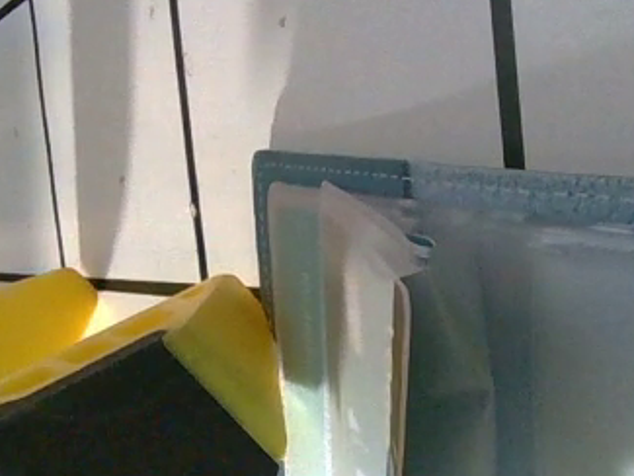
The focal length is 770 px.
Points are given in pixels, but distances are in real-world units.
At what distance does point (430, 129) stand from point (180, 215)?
3.63 inches

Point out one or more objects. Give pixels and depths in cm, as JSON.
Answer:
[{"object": "thin pale sheet", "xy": [363, 334], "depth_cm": 12.8}]

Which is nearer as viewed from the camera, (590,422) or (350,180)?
(590,422)

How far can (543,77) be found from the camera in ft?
0.357

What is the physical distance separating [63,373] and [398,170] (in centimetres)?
6.6

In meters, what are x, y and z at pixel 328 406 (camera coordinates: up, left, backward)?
(-0.032, -0.002, -0.149)

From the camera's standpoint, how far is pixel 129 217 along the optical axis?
0.227m

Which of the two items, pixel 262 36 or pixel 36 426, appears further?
pixel 262 36

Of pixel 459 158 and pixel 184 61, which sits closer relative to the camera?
pixel 459 158

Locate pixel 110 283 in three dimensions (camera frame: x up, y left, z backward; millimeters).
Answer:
(-14, 64, -245)

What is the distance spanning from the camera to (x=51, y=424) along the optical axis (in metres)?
0.122

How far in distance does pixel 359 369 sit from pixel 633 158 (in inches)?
2.27

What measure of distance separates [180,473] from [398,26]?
85 mm

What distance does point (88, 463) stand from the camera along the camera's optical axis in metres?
0.124

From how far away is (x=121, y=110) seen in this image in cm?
22.2

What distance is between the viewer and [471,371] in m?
0.118

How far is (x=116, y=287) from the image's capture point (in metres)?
0.241

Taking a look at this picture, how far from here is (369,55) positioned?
5.42 inches
